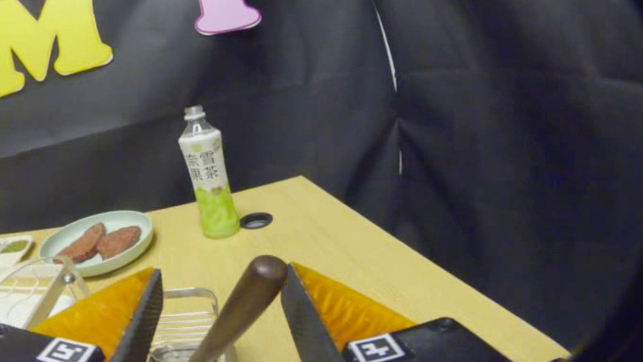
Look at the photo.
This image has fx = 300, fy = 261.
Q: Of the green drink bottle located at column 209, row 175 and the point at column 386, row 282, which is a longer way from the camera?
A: the green drink bottle located at column 209, row 175
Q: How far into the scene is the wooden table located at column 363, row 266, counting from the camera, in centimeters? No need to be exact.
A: ~32cm
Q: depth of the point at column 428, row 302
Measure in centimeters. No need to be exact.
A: ~25cm
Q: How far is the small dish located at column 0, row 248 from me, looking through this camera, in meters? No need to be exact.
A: ~0.31m
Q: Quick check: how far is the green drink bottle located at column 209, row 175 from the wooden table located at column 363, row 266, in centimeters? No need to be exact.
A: ~24cm
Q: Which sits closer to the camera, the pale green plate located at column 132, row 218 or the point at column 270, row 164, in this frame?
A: the pale green plate located at column 132, row 218
